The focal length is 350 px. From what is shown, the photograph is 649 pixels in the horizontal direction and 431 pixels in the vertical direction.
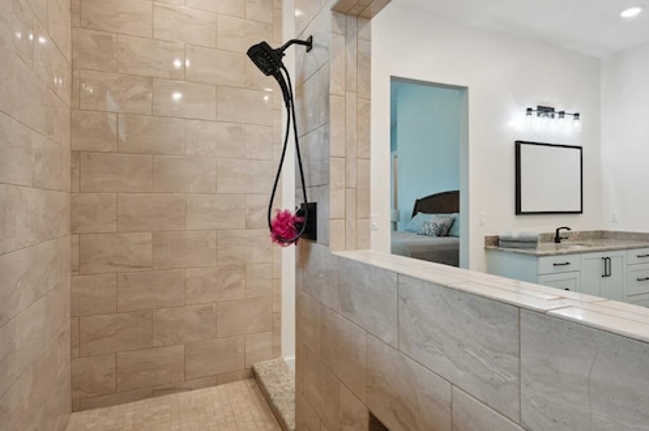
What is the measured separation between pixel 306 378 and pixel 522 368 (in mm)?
1319

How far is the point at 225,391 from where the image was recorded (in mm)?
2581

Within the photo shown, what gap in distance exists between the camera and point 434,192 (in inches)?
192

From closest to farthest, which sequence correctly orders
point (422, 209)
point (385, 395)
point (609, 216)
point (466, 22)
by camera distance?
point (385, 395)
point (466, 22)
point (609, 216)
point (422, 209)

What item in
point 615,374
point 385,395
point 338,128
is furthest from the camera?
point 338,128

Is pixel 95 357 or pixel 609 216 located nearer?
pixel 95 357

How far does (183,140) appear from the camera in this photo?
2.54m

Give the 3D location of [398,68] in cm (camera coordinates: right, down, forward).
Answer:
(65, -128, 306)

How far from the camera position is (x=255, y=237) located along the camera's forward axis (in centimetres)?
275

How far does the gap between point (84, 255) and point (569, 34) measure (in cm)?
471

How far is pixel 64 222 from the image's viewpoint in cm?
219

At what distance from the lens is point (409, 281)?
3.33ft

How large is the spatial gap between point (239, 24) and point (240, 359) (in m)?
2.54

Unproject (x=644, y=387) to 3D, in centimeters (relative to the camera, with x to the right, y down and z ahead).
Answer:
(46, 25, 51)

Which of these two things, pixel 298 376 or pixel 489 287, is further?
pixel 298 376

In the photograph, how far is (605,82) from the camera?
3974 millimetres

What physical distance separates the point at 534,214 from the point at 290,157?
2643mm

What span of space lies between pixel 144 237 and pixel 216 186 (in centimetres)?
60

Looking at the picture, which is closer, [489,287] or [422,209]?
[489,287]

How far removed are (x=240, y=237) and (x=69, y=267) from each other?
1093mm

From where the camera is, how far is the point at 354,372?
1.32m

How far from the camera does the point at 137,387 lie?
246 cm

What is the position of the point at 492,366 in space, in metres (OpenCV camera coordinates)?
(0.36, 0.32, 0.75)
